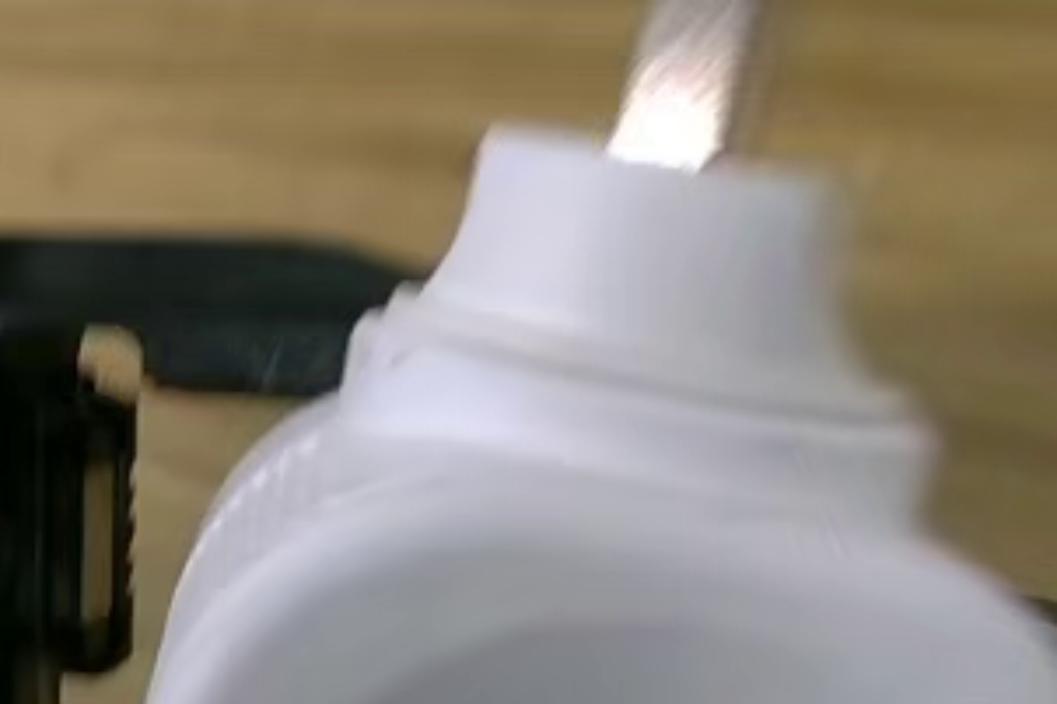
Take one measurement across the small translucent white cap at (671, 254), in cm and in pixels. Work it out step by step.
True span ≈ 1.2 cm
Opposite edges: (648, 379), (687, 172)
Span in pixels = sqrt((687 - 648)^2 + (379 - 172)^2) = 211 px
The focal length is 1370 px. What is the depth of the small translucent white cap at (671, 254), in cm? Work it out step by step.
Distance from the camera = focal length * true span / span in pixels = 1370 * 1.2 / 211 = 7.8 cm
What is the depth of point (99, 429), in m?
0.163
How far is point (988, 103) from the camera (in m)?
0.234
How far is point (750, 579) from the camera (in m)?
0.072
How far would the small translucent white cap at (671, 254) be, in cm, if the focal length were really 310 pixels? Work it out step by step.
Distance from the camera = focal length * true span / span in pixels = 310 * 1.2 / 211 = 1.8 cm
